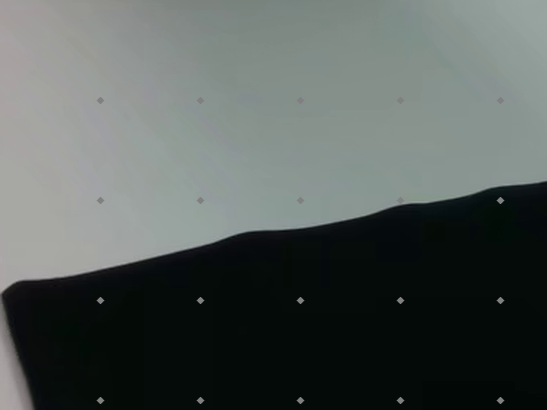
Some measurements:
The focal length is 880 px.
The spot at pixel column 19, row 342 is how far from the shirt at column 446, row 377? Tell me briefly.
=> 7.2 inches
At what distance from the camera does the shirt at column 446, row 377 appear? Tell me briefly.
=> The shirt at column 446, row 377 sits about 15.0 inches away.
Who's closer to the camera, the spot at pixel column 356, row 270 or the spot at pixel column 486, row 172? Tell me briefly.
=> The spot at pixel column 356, row 270 is closer.
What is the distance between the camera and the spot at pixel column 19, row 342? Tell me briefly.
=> 15.1 inches.
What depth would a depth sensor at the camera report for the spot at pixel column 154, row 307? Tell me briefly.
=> That's 16.0 inches.
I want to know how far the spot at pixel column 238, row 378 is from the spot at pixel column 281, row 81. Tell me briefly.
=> About 11.9 inches, straight-line.
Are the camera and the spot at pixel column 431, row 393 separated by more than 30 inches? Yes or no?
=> no
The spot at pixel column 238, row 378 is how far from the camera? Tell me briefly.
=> Somewhere near 14.6 inches.
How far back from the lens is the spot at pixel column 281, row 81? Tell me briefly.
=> 24.7 inches from the camera.
